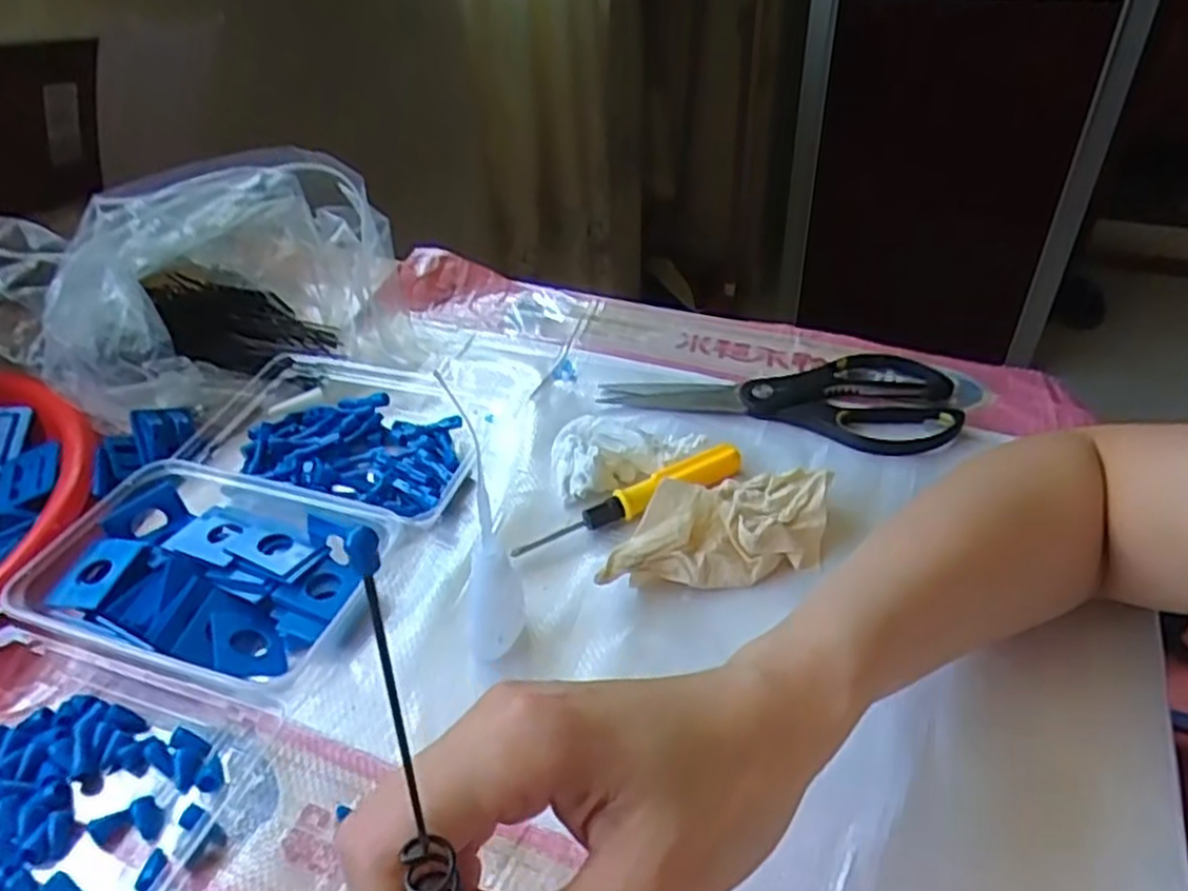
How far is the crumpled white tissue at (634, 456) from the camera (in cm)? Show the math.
Edges: (563, 503), (704, 435)
Physical size across the line of sight ≈ 9.2 cm
Size in pixels = √((704 − 563)² + (503 − 435)²) = 157 px
Focal length ≈ 810 px
Distance from the camera = focal length × physical size / size in pixels = 810 × 9.2 / 157 = 47.5 cm
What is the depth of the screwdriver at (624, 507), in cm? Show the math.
Edges: (510, 553), (741, 455)
Physical size across the line of sight ≈ 14.0 cm
Size in pixels = √((741 − 510)² + (553 − 455)²) = 251 px
Distance from the camera = focal length × physical size / size in pixels = 810 × 14.0 / 251 = 45.2 cm
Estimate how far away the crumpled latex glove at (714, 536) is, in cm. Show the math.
Edges: (596, 572), (820, 553)
Physical size across the line of sight ≈ 11.7 cm
Size in pixels = √((820 − 596)² + (572 − 553)²) = 225 px
Distance from the camera = focal length × physical size / size in pixels = 810 × 11.7 / 225 = 42.1 cm
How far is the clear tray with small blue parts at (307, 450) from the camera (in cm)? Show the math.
Edges: (221, 406), (472, 471)
Physical size across the line of sight ≈ 16.1 cm
Size in pixels = √((472 − 221)² + (471 − 406)²) = 259 px
Distance from the camera = focal length × physical size / size in pixels = 810 × 16.1 / 259 = 50.4 cm
